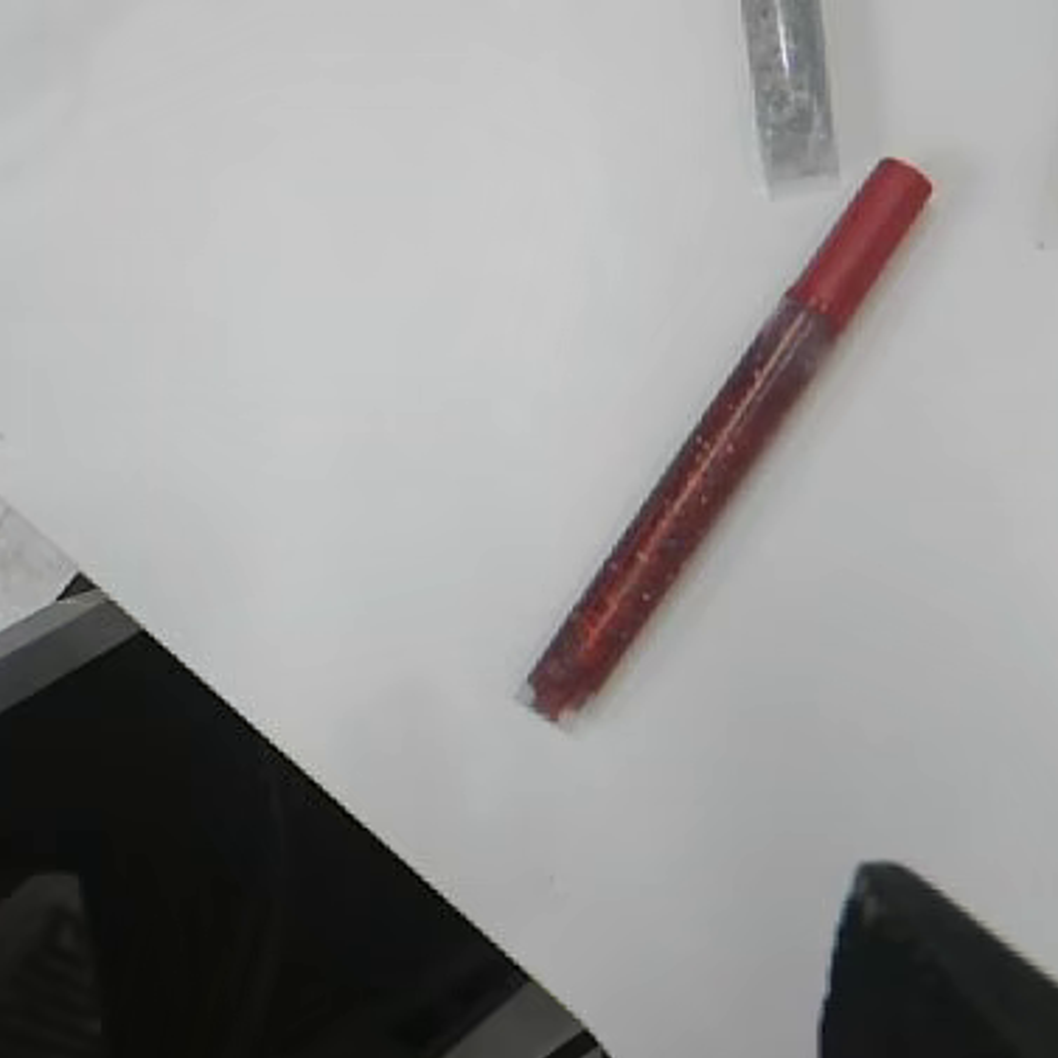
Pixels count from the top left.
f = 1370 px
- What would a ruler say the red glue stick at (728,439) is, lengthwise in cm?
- 13.1 cm
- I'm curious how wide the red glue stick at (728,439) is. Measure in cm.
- 1.4 cm
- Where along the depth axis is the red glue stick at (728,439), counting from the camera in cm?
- 27.8 cm
